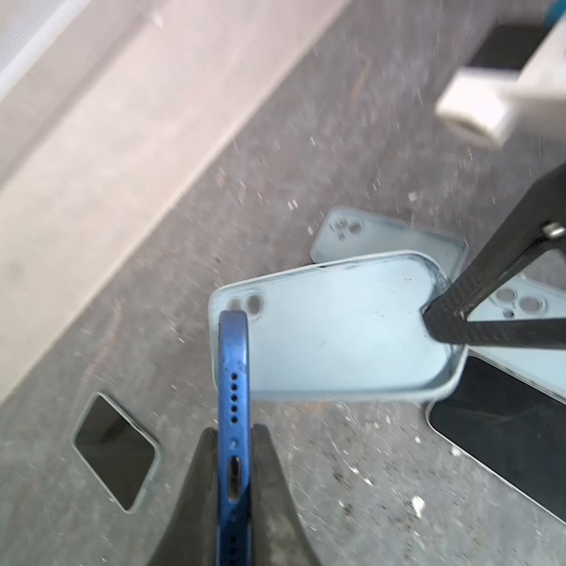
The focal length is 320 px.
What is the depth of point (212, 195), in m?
0.55
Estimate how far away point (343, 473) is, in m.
0.29
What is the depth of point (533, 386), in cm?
25.0
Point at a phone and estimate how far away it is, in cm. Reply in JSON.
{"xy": [112, 443], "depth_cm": 41.8}
